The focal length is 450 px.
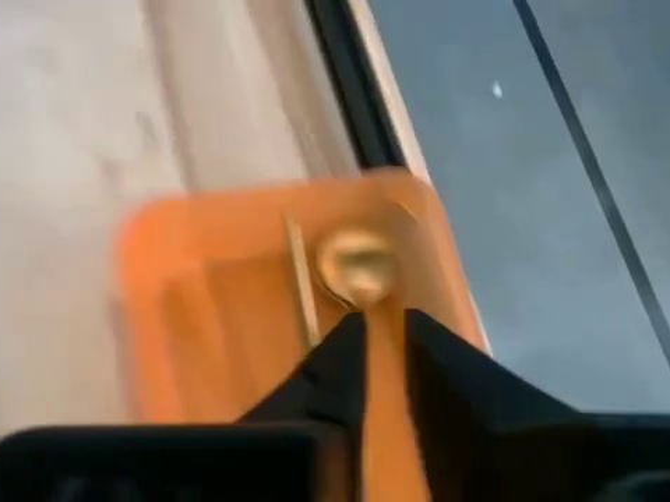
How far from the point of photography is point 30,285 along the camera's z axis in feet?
0.63

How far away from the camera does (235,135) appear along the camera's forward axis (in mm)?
239

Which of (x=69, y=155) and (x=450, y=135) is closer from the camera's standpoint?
(x=69, y=155)

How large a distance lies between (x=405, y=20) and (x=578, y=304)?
1061 mm

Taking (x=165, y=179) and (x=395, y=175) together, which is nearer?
(x=395, y=175)

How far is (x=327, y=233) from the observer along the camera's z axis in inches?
8.25

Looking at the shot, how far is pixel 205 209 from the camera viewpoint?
0.19 m

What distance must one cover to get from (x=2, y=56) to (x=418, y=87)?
4.381 ft

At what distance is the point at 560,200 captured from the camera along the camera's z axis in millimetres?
1465

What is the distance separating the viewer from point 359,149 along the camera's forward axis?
0.829 ft

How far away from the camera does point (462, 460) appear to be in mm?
66

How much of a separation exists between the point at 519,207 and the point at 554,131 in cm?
35.2

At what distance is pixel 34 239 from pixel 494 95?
1550 millimetres

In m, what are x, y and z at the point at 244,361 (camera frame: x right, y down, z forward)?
(-0.041, 0.051, 0.208)

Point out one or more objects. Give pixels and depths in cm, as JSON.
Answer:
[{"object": "gold spoon", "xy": [355, 265], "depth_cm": 21.3}]

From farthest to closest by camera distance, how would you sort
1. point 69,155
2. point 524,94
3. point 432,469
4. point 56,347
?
point 524,94 > point 69,155 > point 56,347 > point 432,469

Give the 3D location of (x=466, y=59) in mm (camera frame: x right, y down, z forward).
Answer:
(443, -643, 1504)

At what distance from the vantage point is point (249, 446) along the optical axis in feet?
0.11
